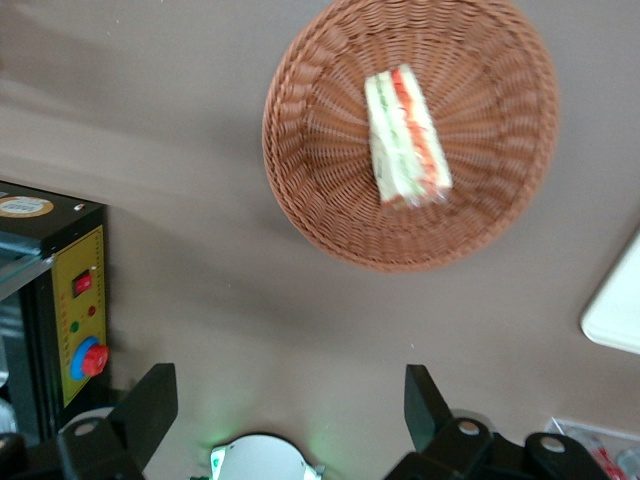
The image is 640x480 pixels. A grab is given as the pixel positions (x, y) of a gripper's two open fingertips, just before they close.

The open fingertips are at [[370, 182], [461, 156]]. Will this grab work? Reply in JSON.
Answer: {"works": true}

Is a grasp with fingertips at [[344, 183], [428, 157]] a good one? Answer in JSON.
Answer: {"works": false, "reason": "finger_hits_object"}

